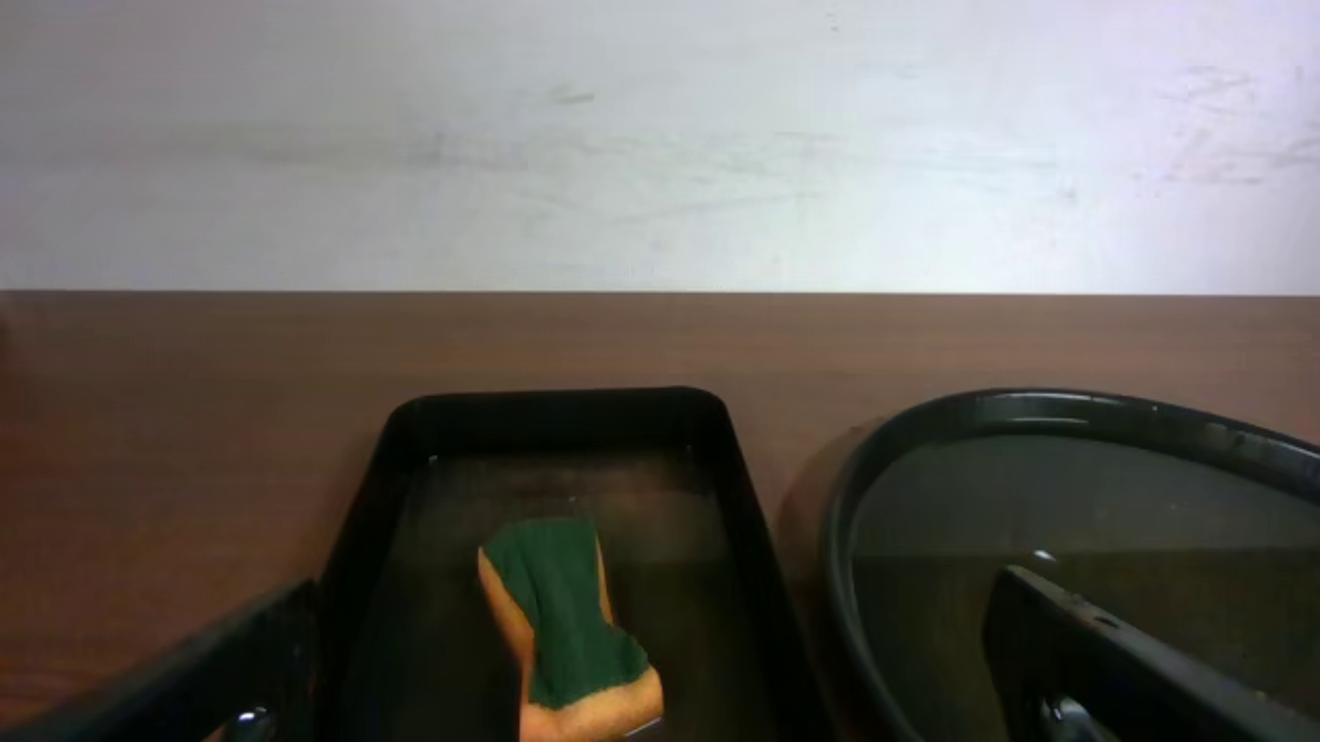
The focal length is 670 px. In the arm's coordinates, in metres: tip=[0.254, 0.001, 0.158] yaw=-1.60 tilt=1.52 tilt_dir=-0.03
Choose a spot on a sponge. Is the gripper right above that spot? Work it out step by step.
Sponge: pixel (592, 697)
Where the gripper would land: below the image
Gap right in the image ~ -0.018 m
Gap up in the image ~ 0.082 m
Image right, in the arm's axes = (cos(yaw), sin(yaw)) = (cos(-1.60), sin(-1.60)) = (-0.029, -1.000)
Image up, in the arm's axes = (-sin(yaw), cos(yaw)) = (1.000, -0.029)
Move = gap right * image right + gap up * image up = -0.018 * (-0.029, -1.000) + 0.082 * (1.000, -0.029) = (0.083, 0.016) m
New position = tip + move = (0.254, 0.001) + (0.083, 0.016) = (0.337, 0.017) m
Length of the move = sqrt(0.083**2 + 0.016**2) = 0.085 m
Lined up (within 0.02 m)? 0.085 >= 0.02, so no
